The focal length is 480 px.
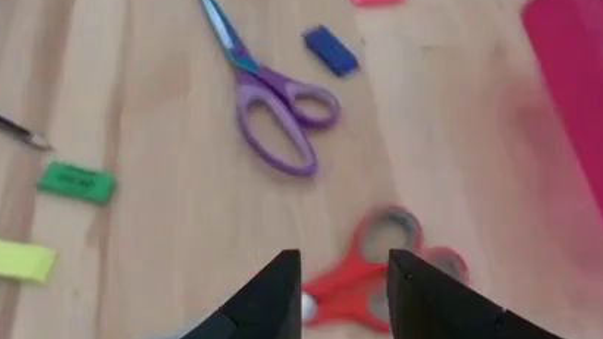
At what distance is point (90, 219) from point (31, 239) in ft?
0.116

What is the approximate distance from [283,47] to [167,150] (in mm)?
128

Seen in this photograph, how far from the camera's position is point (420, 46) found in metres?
0.395

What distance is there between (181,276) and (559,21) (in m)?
0.288

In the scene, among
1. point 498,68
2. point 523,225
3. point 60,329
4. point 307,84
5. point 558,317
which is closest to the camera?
point 60,329

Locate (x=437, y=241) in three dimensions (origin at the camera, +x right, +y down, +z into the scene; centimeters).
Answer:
(8.7, 4.6, 30.3)

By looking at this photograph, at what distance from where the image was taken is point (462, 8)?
0.424 metres

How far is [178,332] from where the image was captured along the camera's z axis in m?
0.262

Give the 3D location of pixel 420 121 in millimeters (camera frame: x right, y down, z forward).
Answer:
(88, -36, 354)

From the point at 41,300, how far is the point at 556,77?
341 mm

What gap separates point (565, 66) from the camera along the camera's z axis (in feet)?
0.986

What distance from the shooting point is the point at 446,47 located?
39.6cm

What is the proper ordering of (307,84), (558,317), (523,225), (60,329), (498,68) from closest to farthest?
(60,329), (558,317), (523,225), (307,84), (498,68)

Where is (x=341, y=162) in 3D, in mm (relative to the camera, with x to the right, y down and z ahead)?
(27, -5, 330)

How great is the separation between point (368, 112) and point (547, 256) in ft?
0.508

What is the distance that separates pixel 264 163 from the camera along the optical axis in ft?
1.065

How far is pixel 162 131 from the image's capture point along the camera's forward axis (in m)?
0.332

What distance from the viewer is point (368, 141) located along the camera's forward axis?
0.340 m

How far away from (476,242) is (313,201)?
108mm

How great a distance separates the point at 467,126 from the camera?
35.4 cm

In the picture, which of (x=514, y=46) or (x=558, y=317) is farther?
(x=514, y=46)

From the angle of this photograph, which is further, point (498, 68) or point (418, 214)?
point (498, 68)
